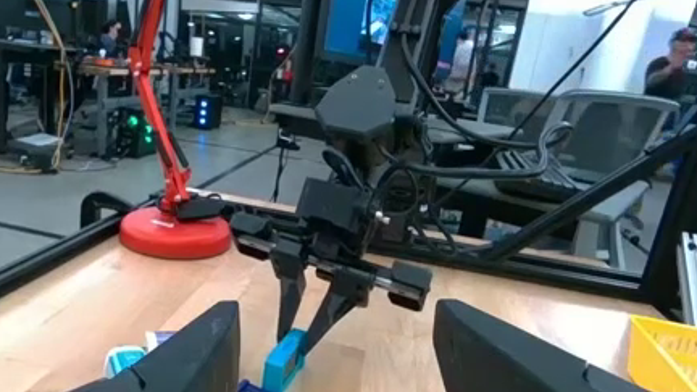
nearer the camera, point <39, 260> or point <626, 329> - Point <39, 260>.
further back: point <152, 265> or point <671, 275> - Point <671, 275>.
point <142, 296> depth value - 51.3 centimetres.
